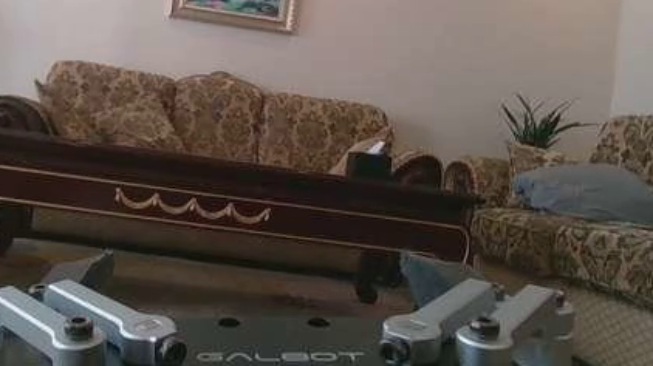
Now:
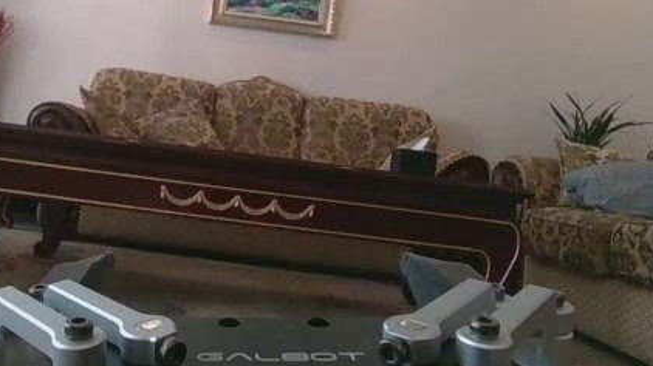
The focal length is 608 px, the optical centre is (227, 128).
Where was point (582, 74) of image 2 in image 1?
[532, 75]
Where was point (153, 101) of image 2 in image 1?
[111, 94]
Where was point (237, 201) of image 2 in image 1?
[193, 204]
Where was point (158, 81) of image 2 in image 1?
[116, 74]
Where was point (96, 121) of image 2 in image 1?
[52, 115]
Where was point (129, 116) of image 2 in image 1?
[85, 110]
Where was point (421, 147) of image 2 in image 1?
[376, 151]
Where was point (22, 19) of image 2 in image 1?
out of view
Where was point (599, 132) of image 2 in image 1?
[547, 132]
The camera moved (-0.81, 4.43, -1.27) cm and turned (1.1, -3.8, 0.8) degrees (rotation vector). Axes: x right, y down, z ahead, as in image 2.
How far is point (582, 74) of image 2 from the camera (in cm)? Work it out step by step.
Same point in image 1: (532, 75)
Lens distortion: small
Without the rotation = (532, 75) rotated by (-1.1, 3.8, -0.8) degrees = (583, 80)
Disparity in y = 80 - 74 = 6 px, too small to triangulate
Depth by eye ≈ 386.9 cm
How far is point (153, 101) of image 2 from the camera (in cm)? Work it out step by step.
Same point in image 1: (111, 94)
Lens distortion: small
Without the rotation = (111, 94) rotated by (-1.1, 3.8, -0.8) degrees = (152, 107)
Disparity in y = 107 - 101 = 6 px, too small to triangulate
Depth by eye ≈ 359.7 cm
